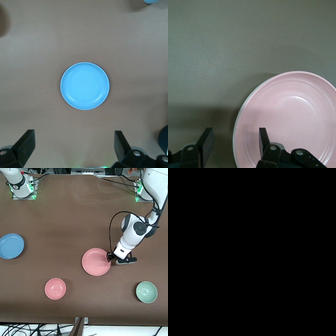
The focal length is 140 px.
The sideways correction needed to align the end effector with the pink plate @ (x=295, y=115) is 9.7 cm to the right.
The gripper's remaining advance to be level with the pink plate @ (x=295, y=115) is 7.8 cm.
